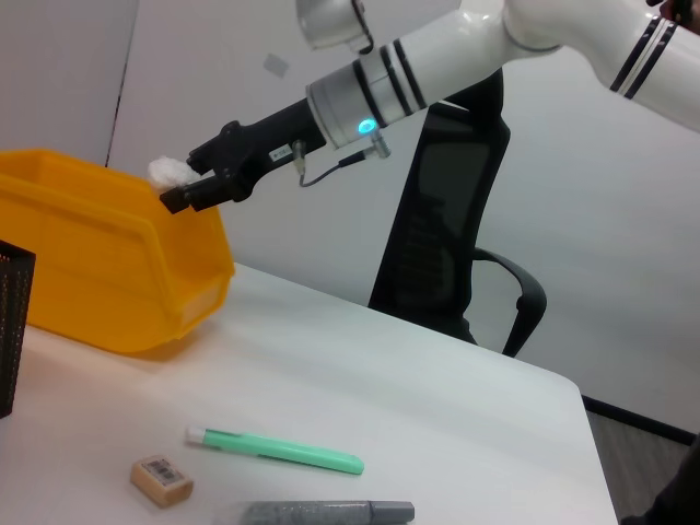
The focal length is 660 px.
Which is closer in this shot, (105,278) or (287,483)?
(287,483)

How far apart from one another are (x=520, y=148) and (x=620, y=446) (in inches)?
47.45

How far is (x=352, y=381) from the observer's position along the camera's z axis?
0.626 m

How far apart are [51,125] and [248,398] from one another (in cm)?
41.4

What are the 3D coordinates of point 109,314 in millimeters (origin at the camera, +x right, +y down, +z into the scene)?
(-185, 39, 532)

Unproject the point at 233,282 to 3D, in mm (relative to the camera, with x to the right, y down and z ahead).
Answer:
(-132, 21, 807)

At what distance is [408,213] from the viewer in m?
1.897

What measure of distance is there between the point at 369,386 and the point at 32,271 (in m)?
0.327

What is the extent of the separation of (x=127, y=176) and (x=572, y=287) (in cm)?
223.5

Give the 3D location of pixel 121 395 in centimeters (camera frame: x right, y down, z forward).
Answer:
(-16.1, 9.5, 49.1)

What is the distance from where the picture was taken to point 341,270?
0.902 metres

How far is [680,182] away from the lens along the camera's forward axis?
7.956 ft

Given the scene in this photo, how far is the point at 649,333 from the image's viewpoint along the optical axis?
259.2 centimetres

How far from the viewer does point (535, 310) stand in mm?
1548

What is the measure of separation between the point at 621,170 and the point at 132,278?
2277mm

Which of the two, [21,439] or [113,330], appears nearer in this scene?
[21,439]

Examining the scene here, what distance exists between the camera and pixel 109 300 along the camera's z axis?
1.732 feet

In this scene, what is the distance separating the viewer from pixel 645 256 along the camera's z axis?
2.509 meters

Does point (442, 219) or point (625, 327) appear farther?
point (625, 327)

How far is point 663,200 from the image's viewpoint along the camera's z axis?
8.032 ft

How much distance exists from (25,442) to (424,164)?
159.9cm

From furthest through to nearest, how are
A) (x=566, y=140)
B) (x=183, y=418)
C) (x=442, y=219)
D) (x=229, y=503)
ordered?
(x=566, y=140) → (x=442, y=219) → (x=183, y=418) → (x=229, y=503)

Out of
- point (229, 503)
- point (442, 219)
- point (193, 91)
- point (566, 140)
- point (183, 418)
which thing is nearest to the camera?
point (229, 503)
